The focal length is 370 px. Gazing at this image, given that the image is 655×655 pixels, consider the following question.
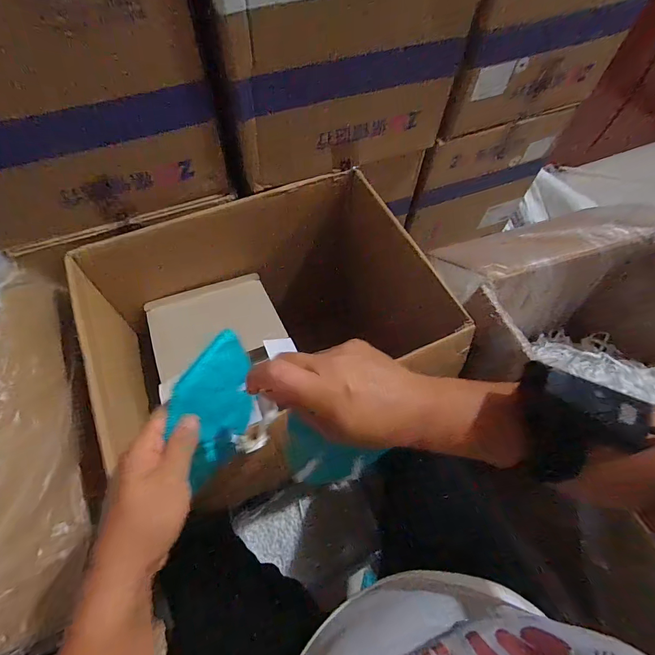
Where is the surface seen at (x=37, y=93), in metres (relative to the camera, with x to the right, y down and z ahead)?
(-0.376, -0.303, 0.471)

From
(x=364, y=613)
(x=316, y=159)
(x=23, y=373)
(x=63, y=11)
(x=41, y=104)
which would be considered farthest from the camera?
(x=316, y=159)

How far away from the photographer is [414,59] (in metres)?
0.619

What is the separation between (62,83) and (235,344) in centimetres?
44.9

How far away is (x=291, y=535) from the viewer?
2.908ft

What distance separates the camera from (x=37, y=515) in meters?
0.466

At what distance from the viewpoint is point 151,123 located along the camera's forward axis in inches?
21.82

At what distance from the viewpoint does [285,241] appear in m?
0.841

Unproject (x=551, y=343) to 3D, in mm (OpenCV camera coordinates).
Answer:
(570, 38, 959)

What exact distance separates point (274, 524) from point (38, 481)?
55.0 cm

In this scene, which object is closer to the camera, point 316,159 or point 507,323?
point 507,323

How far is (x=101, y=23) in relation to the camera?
17.49 inches

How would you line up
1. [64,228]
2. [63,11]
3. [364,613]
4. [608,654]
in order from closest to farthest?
[608,654]
[364,613]
[63,11]
[64,228]

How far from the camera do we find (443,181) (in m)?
1.016

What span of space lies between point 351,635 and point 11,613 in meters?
0.374

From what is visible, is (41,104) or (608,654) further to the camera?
(41,104)

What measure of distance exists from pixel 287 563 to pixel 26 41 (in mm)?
1018

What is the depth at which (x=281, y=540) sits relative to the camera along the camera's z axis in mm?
882

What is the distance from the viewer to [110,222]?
635 millimetres

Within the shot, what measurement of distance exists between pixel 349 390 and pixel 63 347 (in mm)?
605

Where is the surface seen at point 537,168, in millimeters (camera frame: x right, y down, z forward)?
(593, -453, 1060)

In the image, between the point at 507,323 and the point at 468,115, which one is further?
the point at 468,115

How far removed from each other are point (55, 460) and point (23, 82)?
0.495 meters
